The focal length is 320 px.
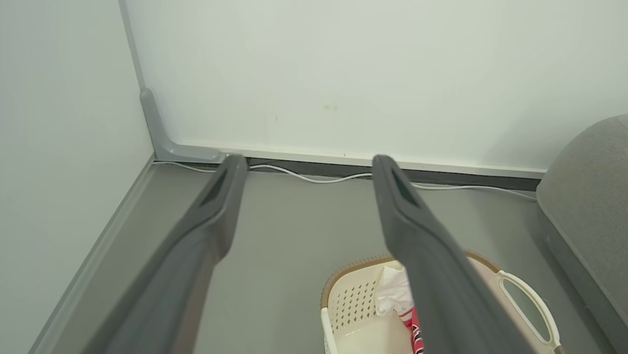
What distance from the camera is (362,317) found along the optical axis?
0.517m

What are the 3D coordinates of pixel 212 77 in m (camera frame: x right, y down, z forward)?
(-0.204, -0.198, 0.614)

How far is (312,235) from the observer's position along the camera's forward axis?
0.645 m

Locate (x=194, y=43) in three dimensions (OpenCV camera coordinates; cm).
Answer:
(-22.5, -25.1, 56.7)

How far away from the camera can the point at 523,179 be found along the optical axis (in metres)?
0.789

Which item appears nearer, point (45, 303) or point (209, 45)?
point (45, 303)

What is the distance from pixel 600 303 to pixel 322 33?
0.634 metres

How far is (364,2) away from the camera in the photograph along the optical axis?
53.3 cm

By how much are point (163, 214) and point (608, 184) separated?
77.9 centimetres

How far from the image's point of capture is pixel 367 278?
1.526 feet

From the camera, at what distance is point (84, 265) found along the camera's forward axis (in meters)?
0.480

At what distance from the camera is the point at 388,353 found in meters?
0.493

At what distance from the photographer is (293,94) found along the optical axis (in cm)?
64.6

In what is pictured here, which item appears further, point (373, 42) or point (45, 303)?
point (373, 42)

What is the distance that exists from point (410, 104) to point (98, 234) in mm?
630

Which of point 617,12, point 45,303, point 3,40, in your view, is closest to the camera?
point 3,40

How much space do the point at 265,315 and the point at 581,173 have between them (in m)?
0.579

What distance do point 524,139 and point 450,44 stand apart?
311 mm

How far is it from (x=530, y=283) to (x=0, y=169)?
2.694ft

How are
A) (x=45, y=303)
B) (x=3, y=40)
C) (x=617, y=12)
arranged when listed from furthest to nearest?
(x=617, y=12) → (x=45, y=303) → (x=3, y=40)

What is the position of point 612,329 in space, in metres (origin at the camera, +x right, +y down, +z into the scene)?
(0.452, 0.231, 0.491)

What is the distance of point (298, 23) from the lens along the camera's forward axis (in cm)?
55.3

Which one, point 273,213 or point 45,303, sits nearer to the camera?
point 45,303
